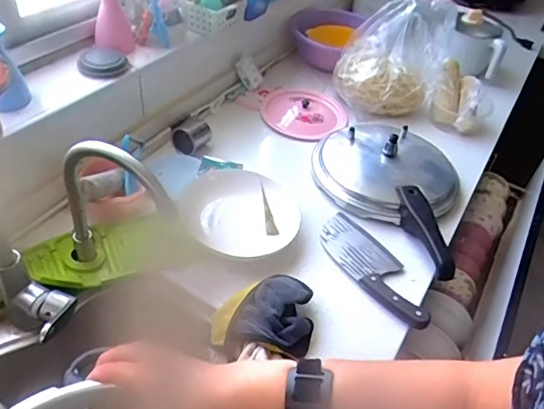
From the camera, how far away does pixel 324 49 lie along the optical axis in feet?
4.140

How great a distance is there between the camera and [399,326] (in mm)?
711

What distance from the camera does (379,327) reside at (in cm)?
71.4

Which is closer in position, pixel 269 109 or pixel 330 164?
pixel 330 164

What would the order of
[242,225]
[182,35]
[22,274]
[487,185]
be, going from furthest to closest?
[487,185] → [182,35] → [242,225] → [22,274]

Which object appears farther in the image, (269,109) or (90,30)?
(269,109)

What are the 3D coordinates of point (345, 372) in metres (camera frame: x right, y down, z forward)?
(0.058, 0.132, 0.374)

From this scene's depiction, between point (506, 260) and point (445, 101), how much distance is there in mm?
436

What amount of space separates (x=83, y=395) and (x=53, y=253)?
34.4 centimetres

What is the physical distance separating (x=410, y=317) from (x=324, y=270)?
0.146m

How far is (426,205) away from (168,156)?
503 millimetres

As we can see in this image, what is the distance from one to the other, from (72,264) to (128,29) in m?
0.483

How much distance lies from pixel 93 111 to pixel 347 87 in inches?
23.39

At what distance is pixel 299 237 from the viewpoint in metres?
0.793

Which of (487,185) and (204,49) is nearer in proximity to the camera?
(204,49)

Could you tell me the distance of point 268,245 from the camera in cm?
79.7

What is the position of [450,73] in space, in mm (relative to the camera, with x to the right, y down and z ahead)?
(416, -305, 1111)

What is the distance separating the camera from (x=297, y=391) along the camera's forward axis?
1.211 feet

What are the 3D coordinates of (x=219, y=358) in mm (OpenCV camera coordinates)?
(-73, 213, 659)

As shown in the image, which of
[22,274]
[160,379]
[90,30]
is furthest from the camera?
[90,30]

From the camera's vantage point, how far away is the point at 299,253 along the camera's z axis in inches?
30.23

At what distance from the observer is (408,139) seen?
102.4cm

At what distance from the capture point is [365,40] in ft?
3.790
